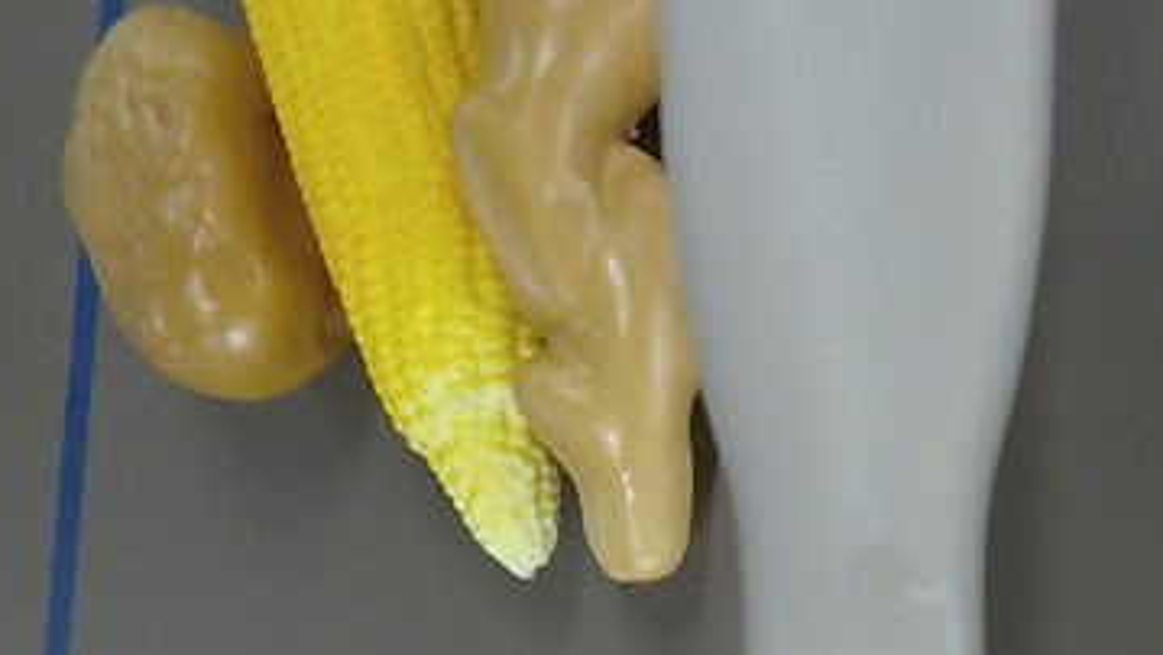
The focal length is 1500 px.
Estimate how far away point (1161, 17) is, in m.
0.259
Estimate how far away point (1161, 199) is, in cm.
26.0
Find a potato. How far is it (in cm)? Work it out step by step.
Pixel: (179, 189)
Edge pixels: (123, 19), (254, 399)
Apparent size = sqrt((254 - 123)^2 + (399 - 19)^2) = 402 px
True size ≈ 8.8 cm
Distance = focal length * true size / apparent size = 1500 * 8.8 / 402 = 32.8 cm
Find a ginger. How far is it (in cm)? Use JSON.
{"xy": [568, 202], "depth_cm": 27.8}
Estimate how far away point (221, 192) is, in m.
0.314
